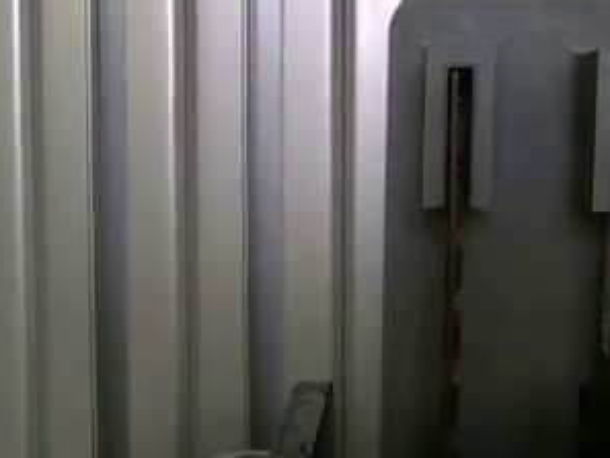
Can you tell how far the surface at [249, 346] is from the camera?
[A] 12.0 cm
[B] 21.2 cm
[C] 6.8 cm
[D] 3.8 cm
[B] 21.2 cm
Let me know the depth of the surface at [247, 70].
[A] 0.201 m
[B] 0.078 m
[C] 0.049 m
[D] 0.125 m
[A] 0.201 m
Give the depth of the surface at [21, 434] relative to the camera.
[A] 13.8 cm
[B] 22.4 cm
[B] 22.4 cm
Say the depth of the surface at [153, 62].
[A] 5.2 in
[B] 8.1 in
[B] 8.1 in
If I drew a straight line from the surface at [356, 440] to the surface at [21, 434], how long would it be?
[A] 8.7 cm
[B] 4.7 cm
[A] 8.7 cm
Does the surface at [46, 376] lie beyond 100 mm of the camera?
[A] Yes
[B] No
[A] Yes
